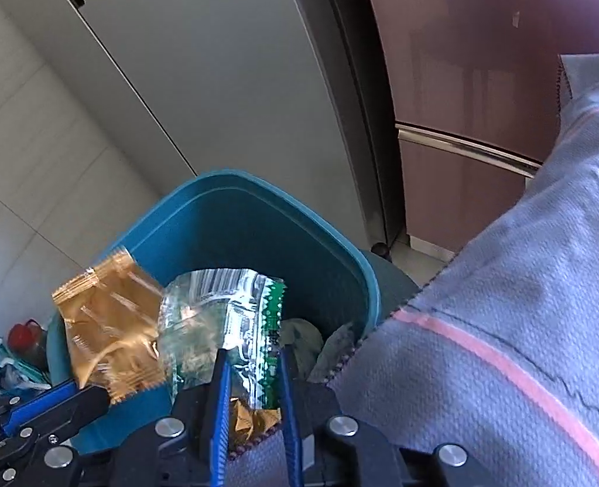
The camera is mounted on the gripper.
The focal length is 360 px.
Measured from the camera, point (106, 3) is 50.4 cm away.
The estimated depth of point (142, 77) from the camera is 69.2 cm.
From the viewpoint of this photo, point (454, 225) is 71.1 cm away.
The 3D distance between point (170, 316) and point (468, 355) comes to 10.9 cm.
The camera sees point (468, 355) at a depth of 9.4 cm.
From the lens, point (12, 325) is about 100.4 cm away.
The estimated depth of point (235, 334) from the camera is 12.0 cm.
